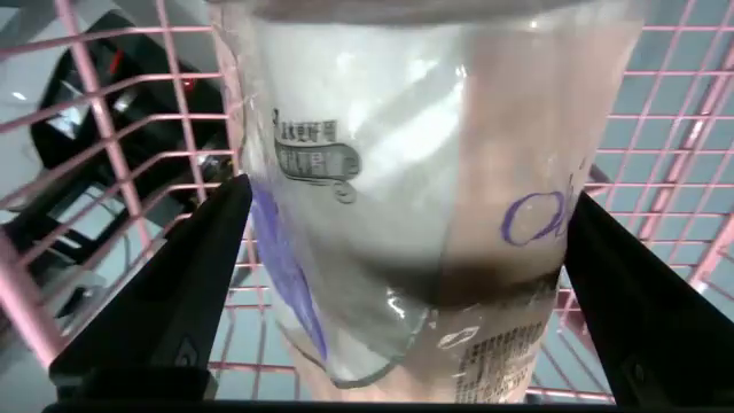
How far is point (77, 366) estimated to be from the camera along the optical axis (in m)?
0.061

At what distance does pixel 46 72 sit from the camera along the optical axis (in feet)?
1.847

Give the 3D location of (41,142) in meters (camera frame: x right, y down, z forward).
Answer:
(-0.536, -0.107, 0.627)

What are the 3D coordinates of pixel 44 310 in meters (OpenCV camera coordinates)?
(-0.115, 0.037, 0.136)

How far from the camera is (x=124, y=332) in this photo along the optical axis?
0.223ft

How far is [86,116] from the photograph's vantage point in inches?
24.23

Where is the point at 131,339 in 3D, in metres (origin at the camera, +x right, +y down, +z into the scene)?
(-0.041, 0.023, 0.067)

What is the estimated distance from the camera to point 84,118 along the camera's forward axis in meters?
0.614

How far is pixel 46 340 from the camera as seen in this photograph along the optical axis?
0.136m

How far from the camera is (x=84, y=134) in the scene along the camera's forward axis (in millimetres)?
623

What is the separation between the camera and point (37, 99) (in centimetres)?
58.5

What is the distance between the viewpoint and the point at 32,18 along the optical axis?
0.543m
